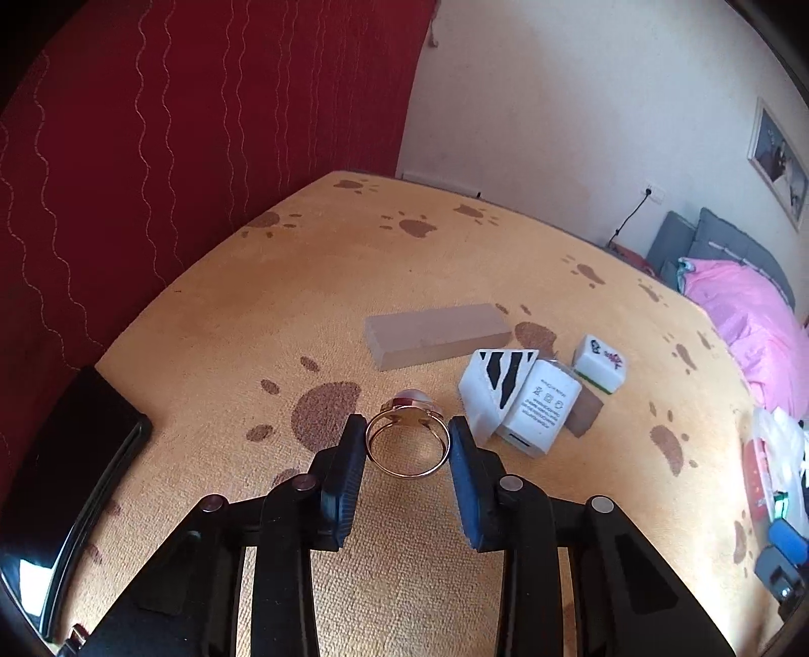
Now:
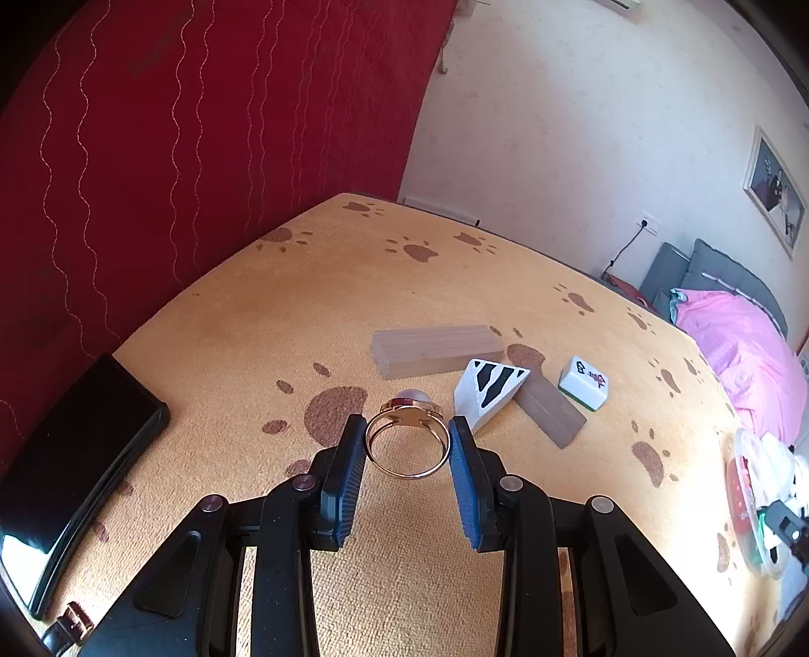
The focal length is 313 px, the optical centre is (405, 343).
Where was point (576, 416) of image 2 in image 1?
[592, 401]
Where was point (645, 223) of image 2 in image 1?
[649, 191]
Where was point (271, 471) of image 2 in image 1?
[257, 483]
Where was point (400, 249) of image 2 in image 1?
[396, 225]
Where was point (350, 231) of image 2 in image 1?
[341, 209]
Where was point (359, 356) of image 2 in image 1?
[351, 345]
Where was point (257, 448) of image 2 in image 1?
[241, 458]
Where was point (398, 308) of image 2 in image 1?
[394, 289]
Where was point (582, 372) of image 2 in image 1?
[597, 352]
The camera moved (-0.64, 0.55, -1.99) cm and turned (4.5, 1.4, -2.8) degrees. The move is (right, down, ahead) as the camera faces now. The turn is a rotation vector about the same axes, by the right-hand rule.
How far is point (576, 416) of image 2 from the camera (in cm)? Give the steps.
Match in image 1: (592, 401)
Lens distortion: too large to triangulate
Depth by eye ≈ 18.1 cm
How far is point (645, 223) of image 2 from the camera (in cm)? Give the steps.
Match in image 1: (649, 191)
Lens distortion: too large to triangulate
Depth by eye ≈ 127.0 cm
